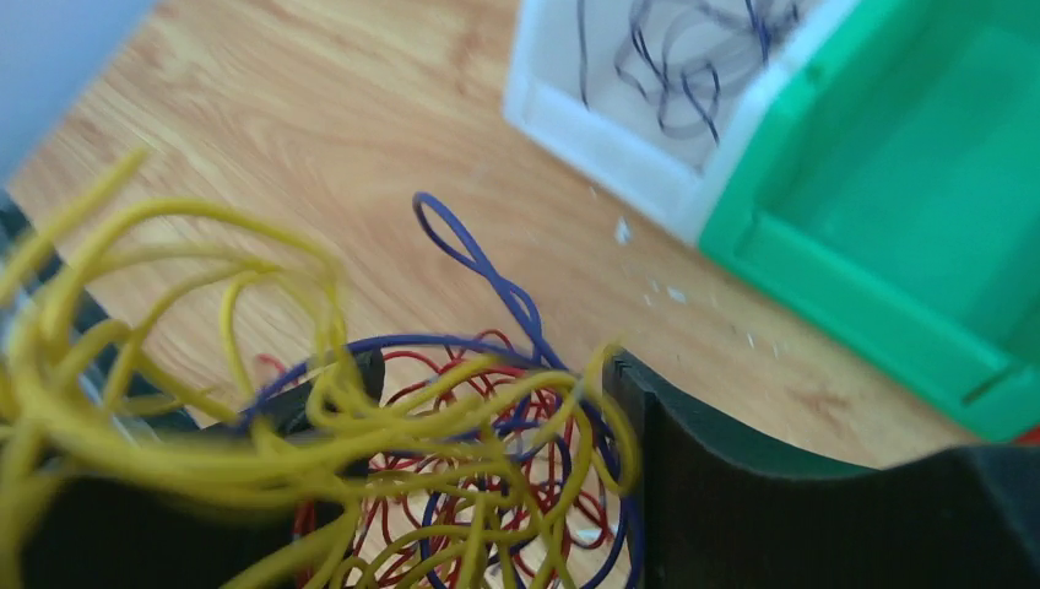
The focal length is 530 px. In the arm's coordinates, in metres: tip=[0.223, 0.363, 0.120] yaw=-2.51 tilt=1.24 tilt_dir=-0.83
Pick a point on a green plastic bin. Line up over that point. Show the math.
Green plastic bin: at (876, 220)
Where the gripper would land: (572, 411)
Gap right in the picture ~ 0.138 m
Gap up in the picture ~ 0.077 m
Picture right, in the arm's axes = (cos(yaw), sin(yaw)) = (cos(-2.51), sin(-2.51)) = (-0.807, -0.590)
Picture up, in the arm's axes = (-sin(yaw), cos(yaw)) = (0.590, -0.807)
Move = gap right * picture right + gap up * picture up = 0.138 * (-0.807, -0.590) + 0.077 * (0.590, -0.807) = (-0.066, -0.144) m
Target = tip + move = (0.223, 0.363) + (-0.066, -0.144) = (0.157, 0.219) m
Distance to move = sqrt((-0.066)**2 + (-0.144)**2) = 0.158 m
Lined up before moving (within 0.02 m)? 0.158 >= 0.02, so no
